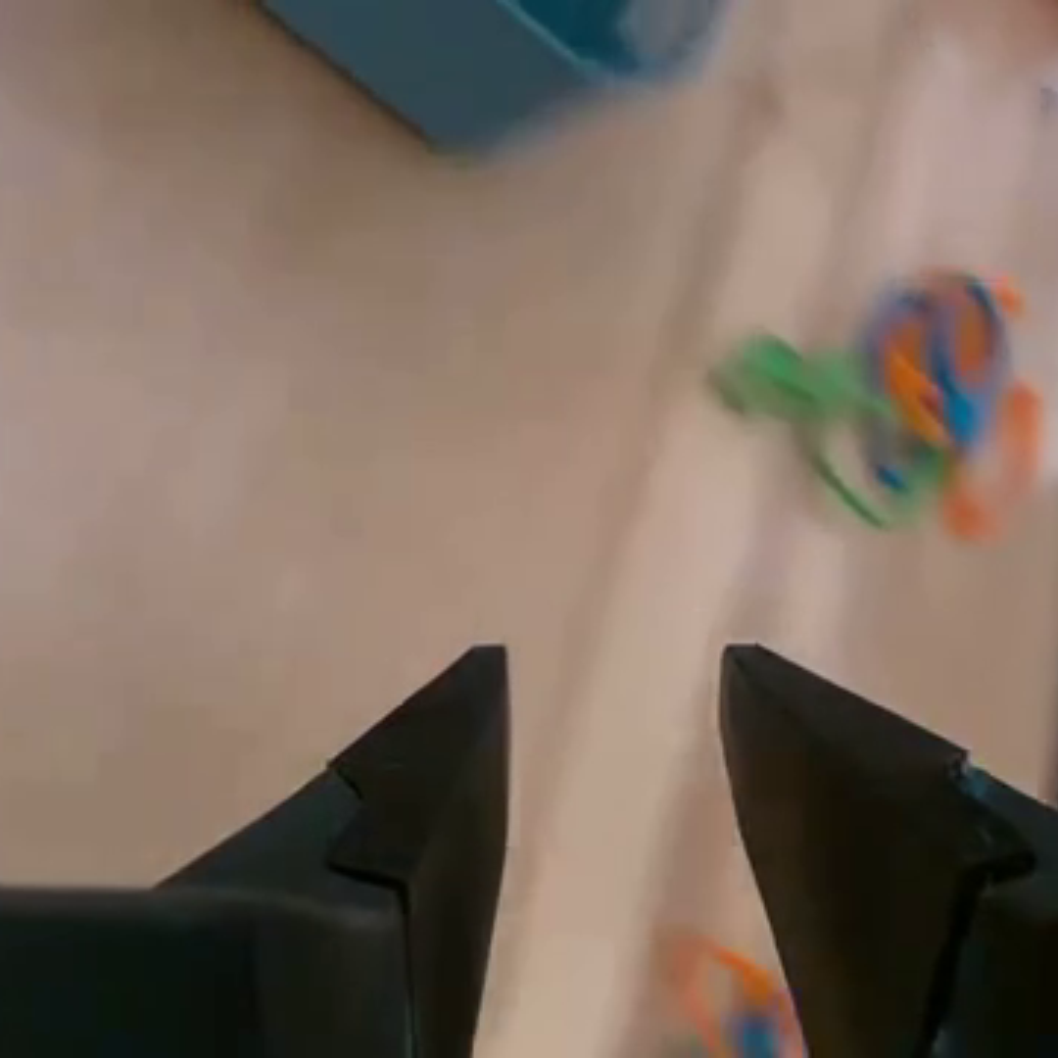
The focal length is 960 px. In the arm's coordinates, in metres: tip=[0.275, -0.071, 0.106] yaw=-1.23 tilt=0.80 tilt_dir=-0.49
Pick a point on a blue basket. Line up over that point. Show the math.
Blue basket: at (477, 69)
Going straight down, the gripper lands at: (258, 696)
Gap right in the image ≈ 0.024 m
Gap up in the image ≈ 0.127 m
Image right, in the arm's axes = (cos(yaw), sin(yaw)) = (cos(-1.23), sin(-1.23)) = (0.334, -0.942)
Image up, in the arm's axes = (-sin(yaw), cos(yaw)) = (0.942, 0.334)
Move = gap right × image right + gap up × image up = 0.024 × (0.334, -0.942) + 0.127 × (0.942, 0.334) = (0.128, 0.020) m
New position = tip + move = (0.275, -0.071) + (0.128, 0.020) = (0.403, -0.051) m
Length of the move = √(0.128² + 0.020²) = 0.130 m
Lined up before the move (within 0.02 m)? 0.130 ≥ 0.02, so no
